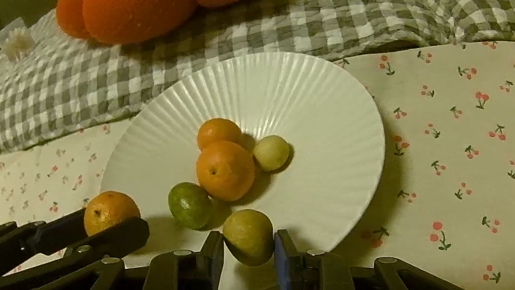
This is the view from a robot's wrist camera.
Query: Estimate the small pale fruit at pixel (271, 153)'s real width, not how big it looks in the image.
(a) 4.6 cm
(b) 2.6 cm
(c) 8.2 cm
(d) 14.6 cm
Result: (b)
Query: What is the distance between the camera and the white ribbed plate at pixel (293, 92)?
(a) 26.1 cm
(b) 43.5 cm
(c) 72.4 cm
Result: (a)
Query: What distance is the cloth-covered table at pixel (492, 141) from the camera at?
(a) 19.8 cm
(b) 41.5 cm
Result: (a)
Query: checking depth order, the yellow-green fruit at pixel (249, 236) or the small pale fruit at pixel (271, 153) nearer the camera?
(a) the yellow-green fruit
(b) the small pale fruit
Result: (a)
